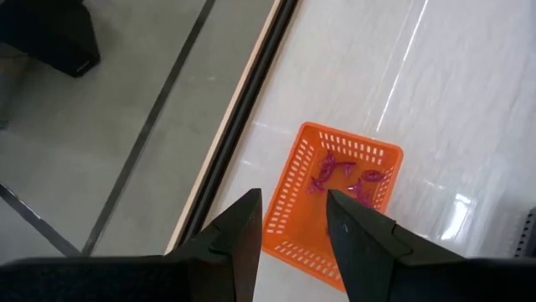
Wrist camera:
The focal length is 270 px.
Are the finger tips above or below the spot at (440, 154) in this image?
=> In the image, the finger tips are below the spot at (440, 154).
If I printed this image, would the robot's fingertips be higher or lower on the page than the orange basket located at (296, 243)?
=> In the image, the robot's fingertips appear higher than the orange basket located at (296, 243).
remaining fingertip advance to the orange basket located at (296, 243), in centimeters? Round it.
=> I'd say 18 centimeters.
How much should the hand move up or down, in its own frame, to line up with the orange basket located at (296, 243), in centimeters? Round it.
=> You'd move 16 centimeters down.
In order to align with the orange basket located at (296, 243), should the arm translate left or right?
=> Easy: right.
